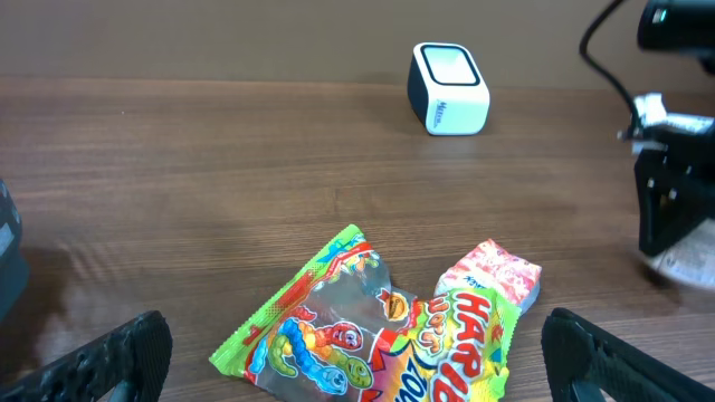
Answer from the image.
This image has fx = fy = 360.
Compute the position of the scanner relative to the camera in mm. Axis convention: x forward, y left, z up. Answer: 472, -118, 150
